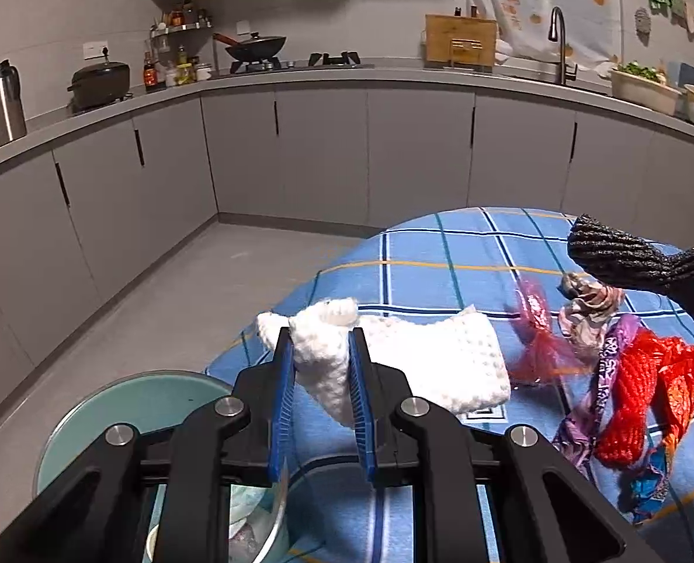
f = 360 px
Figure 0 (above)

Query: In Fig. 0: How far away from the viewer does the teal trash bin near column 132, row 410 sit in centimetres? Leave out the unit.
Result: 29
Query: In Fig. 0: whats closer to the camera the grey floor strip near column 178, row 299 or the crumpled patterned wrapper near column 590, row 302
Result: crumpled patterned wrapper
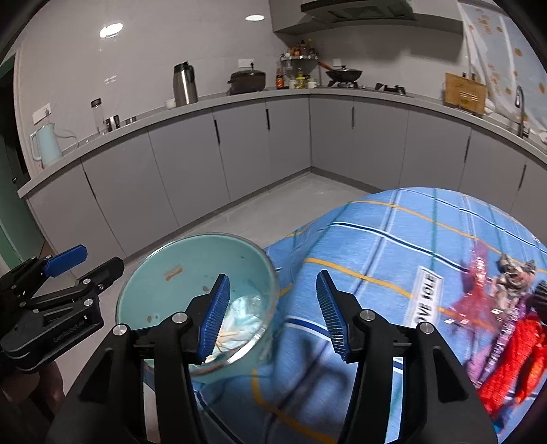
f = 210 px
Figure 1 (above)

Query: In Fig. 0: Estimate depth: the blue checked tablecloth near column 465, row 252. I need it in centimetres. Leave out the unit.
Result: 43
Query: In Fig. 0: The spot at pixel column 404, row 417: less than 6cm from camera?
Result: No.
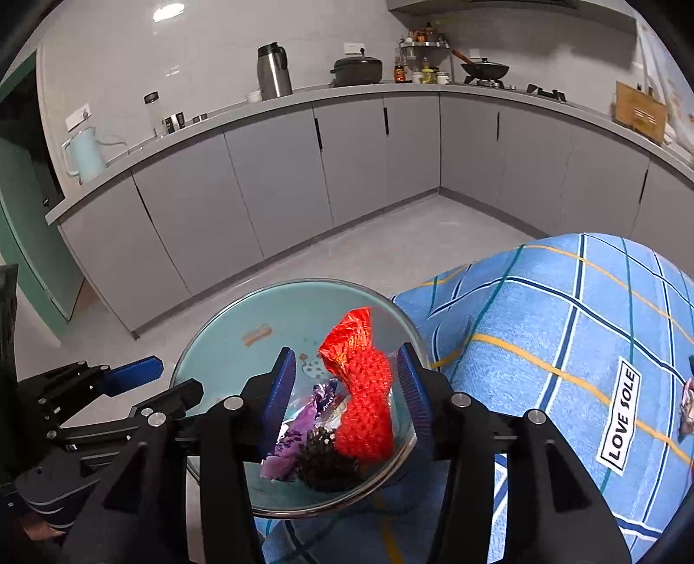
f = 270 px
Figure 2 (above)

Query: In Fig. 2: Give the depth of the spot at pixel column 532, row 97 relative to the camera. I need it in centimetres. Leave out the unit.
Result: 78
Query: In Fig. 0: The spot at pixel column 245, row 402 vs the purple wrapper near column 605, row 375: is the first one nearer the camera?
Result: Yes.
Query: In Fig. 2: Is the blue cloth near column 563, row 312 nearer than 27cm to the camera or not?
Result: Yes.
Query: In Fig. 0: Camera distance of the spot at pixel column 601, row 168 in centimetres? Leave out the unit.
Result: 116
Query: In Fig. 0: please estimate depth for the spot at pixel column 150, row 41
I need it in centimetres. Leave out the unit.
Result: 157
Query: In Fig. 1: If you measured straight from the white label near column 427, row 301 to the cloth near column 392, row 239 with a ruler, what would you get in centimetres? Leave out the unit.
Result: 10
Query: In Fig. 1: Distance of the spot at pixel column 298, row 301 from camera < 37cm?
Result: Yes.
